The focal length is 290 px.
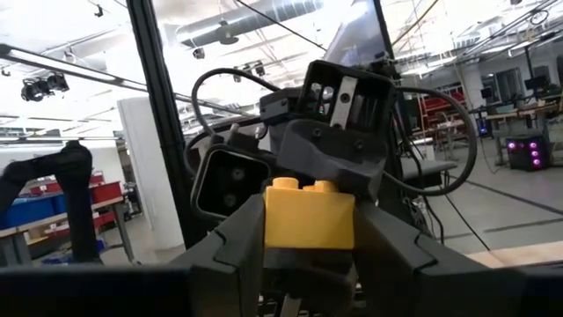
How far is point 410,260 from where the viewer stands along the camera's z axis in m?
0.062

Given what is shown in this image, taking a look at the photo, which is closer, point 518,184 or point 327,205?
point 327,205

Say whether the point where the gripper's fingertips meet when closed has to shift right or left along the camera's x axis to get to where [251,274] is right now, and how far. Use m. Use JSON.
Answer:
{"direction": "left", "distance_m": 0.018}

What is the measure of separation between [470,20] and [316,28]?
2688mm

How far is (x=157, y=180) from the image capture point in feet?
11.571

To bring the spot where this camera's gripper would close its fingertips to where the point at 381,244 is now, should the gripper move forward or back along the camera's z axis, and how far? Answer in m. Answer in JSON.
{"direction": "back", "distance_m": 0.034}

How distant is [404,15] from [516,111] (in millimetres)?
2414

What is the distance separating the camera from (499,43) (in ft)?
15.371

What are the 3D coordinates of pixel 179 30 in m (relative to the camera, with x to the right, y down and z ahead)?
(-1.198, -1.513, 3.329)

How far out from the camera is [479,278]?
0.143 ft

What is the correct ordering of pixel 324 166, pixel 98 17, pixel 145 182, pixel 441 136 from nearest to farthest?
pixel 324 166 < pixel 98 17 < pixel 145 182 < pixel 441 136

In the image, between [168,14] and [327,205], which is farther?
[168,14]

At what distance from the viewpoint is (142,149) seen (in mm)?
3512

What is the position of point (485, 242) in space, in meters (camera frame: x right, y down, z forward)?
(1.687, 0.685, 2.347)

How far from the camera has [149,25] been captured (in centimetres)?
50.8

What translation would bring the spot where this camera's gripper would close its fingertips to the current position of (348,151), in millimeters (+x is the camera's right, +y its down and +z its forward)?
(26, -23, 45)

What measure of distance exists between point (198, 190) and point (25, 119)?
466.8 centimetres

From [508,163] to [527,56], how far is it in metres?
1.776

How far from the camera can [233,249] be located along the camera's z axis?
6.5 centimetres

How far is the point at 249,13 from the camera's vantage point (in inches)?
129.86

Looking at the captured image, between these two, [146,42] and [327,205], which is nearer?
[327,205]

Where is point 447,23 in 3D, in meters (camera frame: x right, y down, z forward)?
(2.717, -2.233, 4.644)

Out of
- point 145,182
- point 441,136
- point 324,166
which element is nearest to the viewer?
point 324,166

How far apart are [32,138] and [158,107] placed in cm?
443.3

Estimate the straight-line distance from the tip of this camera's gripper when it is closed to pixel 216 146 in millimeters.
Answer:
97

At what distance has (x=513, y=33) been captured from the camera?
15.255ft

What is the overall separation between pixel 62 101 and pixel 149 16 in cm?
411.4
